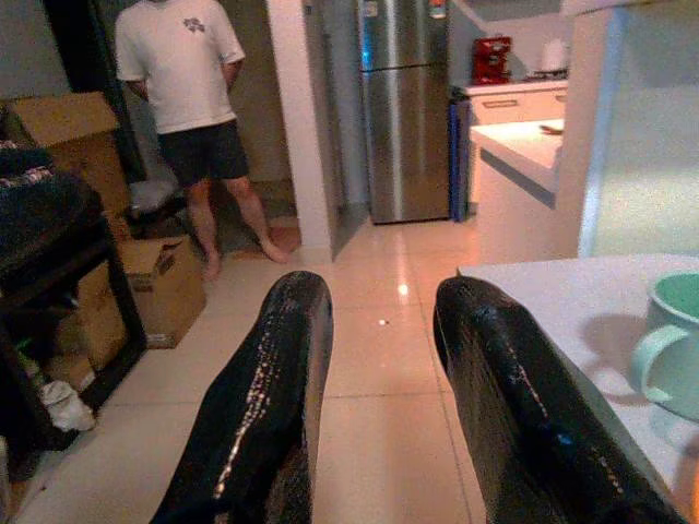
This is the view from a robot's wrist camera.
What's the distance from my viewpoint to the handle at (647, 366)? approximately 11 in
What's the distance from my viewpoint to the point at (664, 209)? approximately 21 in
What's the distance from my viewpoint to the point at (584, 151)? approximately 21 in
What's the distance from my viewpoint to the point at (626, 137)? approximately 20 in
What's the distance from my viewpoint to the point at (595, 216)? approximately 22 in
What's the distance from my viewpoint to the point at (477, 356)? approximately 3 in
